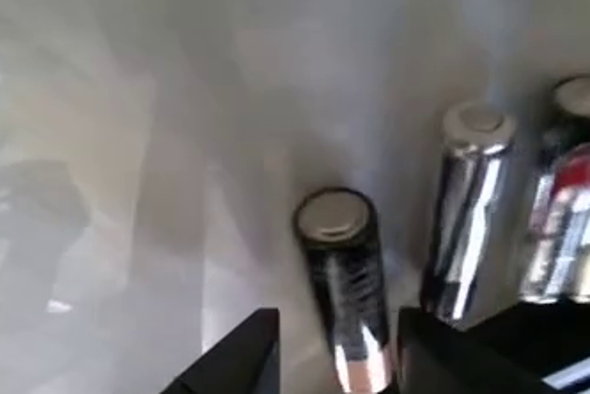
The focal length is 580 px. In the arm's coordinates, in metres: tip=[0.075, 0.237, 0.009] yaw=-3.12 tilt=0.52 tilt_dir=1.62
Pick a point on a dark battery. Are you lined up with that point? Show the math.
Dark battery: at (341, 277)
Spot straight below the gripper: (344, 316)
Error right in the image: about -0.001 m
Error up in the image: about 0.011 m
Image right, in the arm's axes = (cos(yaw), sin(yaw)) = (cos(-3.12), sin(-3.12)) = (-1.000, -0.022)
Image up, in the arm's axes = (-sin(yaw), cos(yaw)) = (0.022, -1.000)
Move = error right * image right + error up * image up = -0.001 * (-1.000, -0.022) + 0.011 * (0.022, -1.000) = (0.001, -0.011) m
Goal = tip + move = (0.075, 0.237) + (0.001, -0.011) = (0.076, 0.226) m
Distance to move = sqrt(0.001^2 + (-0.011)^2) = 0.011 m
Lined up (within 0.02 m)? 0.011 < 0.02, so yes
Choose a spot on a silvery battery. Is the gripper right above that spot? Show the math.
Silvery battery: at (468, 208)
Spot straight below the gripper: (344, 316)
Error right in the image: about 0.020 m
Error up in the image: about 0.026 m
Image right, in the arm's axes = (cos(yaw), sin(yaw)) = (cos(-3.12), sin(-3.12)) = (-1.000, -0.022)
Image up, in the arm's axes = (-sin(yaw), cos(yaw)) = (0.022, -1.000)
Move = error right * image right + error up * image up = 0.020 * (-1.000, -0.022) + 0.026 * (0.022, -1.000) = (-0.019, -0.026) m
Goal = tip + move = (0.075, 0.237) + (-0.019, -0.026) = (0.056, 0.211) m
Distance to move = sqrt((-0.019)^2 + (-0.026)^2) = 0.032 m
Lined up (within 0.02 m)? 0.032 >= 0.02, so no
